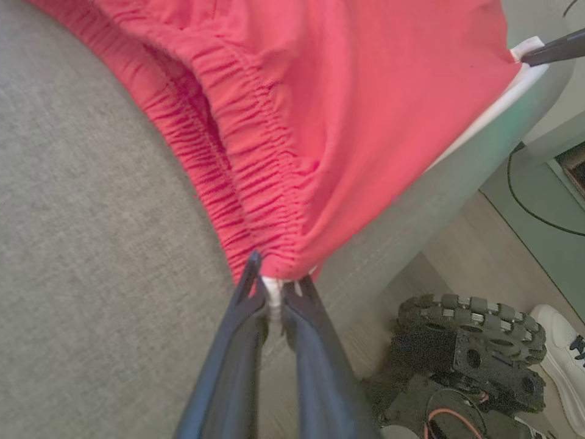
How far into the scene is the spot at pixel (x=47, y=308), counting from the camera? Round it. 9 cm or so.
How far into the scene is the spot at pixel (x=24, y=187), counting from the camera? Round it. 10 cm or so.
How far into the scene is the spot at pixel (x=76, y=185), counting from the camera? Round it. 10 cm or so.
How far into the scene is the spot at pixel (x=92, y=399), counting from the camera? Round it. 9 cm or so.
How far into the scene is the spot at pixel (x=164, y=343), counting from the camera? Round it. 11 cm or so.
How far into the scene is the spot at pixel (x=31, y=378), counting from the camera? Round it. 9 cm or so.
